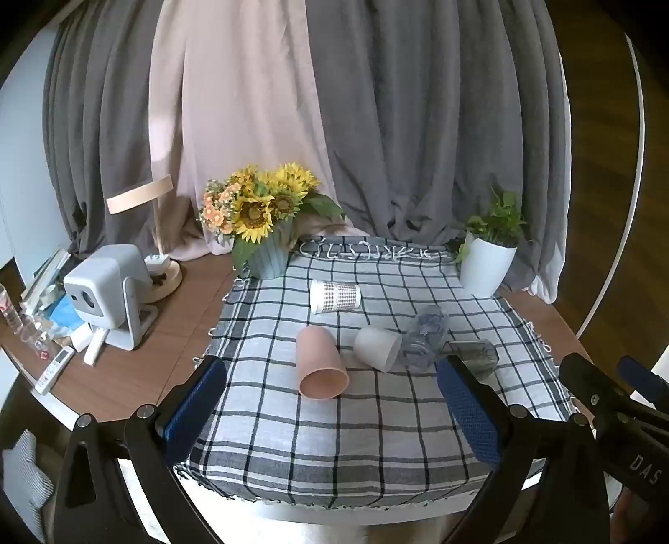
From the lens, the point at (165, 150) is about 53 cm away.
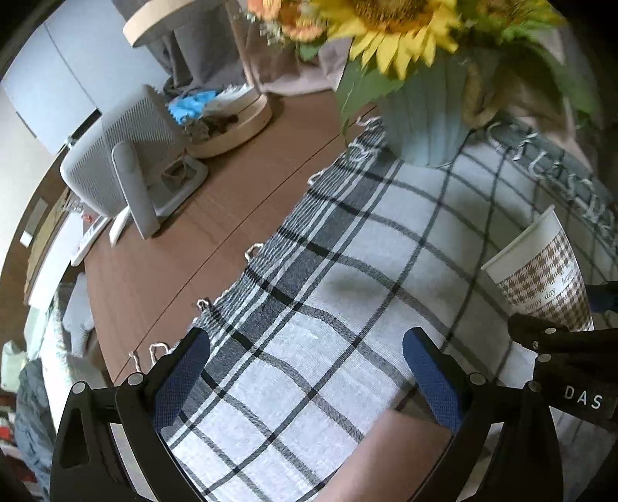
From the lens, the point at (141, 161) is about 21 cm away.
